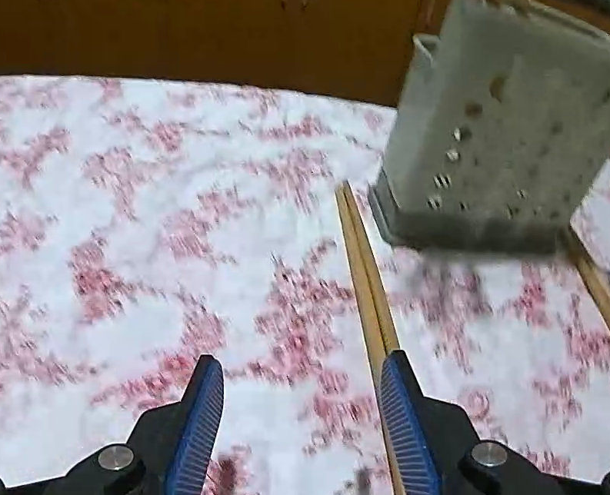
1. How far is the spot at (51, 86) located from the spot at (132, 85)? Measure in centimeters. Answer in JSON.
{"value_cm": 7.4}
2. Does the camera see the spot at (132, 85) from a shorter distance than the spot at (511, 273)? Answer in JSON.
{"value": false}
3. I'd like to know how much farther the spot at (119, 126) is than the spot at (158, 403) from where the camera is. Measure in centimeters. Answer in JSON.
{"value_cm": 14.3}
